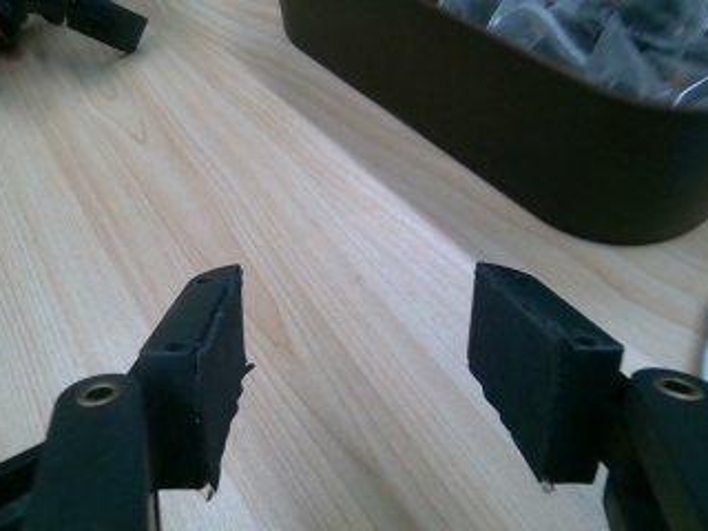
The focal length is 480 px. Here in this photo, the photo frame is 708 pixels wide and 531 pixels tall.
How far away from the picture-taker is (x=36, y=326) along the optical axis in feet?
0.604

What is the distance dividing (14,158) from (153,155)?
8.0 centimetres

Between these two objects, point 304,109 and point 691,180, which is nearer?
point 691,180

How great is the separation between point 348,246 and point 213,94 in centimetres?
12.9

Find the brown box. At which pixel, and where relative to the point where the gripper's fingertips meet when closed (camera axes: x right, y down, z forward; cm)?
(567, 142), offset (7.0, -4.7, 5.1)

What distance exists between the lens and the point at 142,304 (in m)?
0.187

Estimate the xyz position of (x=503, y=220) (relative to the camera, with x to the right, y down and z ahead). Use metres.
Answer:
(0.060, -0.018, 0.199)

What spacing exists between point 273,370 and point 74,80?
230 mm

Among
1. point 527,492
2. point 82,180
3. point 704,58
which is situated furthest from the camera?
point 82,180

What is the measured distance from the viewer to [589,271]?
184 millimetres

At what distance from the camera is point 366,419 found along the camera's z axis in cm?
15.8

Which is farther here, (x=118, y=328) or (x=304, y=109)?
(x=304, y=109)

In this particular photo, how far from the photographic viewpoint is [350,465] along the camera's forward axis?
150mm

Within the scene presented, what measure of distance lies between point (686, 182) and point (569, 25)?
0.229 feet

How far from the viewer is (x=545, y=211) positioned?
191 mm

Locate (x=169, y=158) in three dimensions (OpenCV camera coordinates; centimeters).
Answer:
(-9.2, -5.3, 23.2)

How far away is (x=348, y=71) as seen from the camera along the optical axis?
0.246 metres

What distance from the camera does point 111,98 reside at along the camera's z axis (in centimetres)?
26.3
